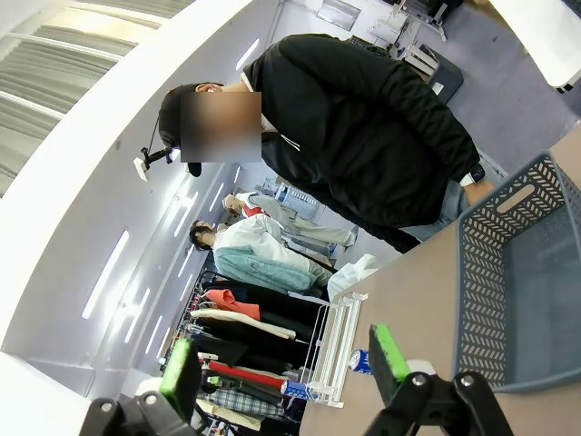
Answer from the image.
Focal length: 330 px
Prompt: What's the depth of the spot at pixel (x=369, y=133) in this frame? Give it in cm.
Response: 69.0 cm

Prompt: From the camera, how far is the spot at pixel (x=283, y=50)? Give it in cm.
Response: 64.3 cm

Prompt: What's the distance to the spot at pixel (x=422, y=164) from the camera position? Give it in cm.
Response: 70.2 cm

Prompt: Find the distance between the spot at pixel (x=295, y=86) and the camera. Give it in cm.
Response: 65.7 cm

Prompt: Check: the spot at pixel (x=371, y=126) nearer than 200 cm to camera? Write 1 for yes and 0 for no.
Response: 1

